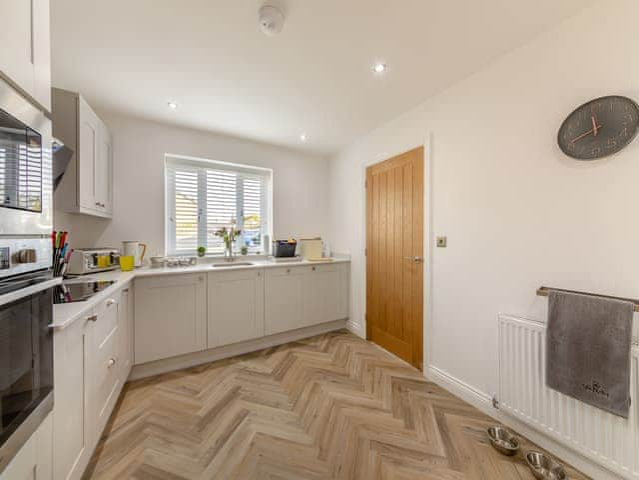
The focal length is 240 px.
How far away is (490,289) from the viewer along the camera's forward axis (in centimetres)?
176

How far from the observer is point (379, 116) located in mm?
2521

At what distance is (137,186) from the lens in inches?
101

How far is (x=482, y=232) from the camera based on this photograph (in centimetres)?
180

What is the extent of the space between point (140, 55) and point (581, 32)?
2.67 meters

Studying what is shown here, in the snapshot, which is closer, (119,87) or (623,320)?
(623,320)

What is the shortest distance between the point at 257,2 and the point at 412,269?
2.25 metres

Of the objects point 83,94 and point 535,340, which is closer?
point 535,340

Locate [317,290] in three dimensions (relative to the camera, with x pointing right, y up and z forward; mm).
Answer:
(-32, -636, 3088)

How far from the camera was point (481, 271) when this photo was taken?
1812 millimetres

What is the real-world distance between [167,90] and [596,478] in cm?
377

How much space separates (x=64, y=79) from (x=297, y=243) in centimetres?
262

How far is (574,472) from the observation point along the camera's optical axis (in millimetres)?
1319

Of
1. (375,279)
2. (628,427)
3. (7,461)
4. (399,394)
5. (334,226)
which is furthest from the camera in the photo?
(334,226)

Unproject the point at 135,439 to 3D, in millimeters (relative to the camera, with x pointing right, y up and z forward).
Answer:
(-1140, -1232, 1514)

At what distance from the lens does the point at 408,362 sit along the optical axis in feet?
7.91

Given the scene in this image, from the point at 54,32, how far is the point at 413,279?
3.09 m

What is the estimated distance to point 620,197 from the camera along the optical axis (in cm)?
123

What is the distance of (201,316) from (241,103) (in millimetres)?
2046

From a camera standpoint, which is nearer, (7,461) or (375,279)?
(7,461)

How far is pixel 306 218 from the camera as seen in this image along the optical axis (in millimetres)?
3588

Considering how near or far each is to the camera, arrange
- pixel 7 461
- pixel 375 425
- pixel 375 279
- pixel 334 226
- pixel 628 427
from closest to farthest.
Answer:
pixel 7 461 < pixel 628 427 < pixel 375 425 < pixel 375 279 < pixel 334 226

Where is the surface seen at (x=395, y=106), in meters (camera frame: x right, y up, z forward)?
(0.73, 1.27, 2.32)
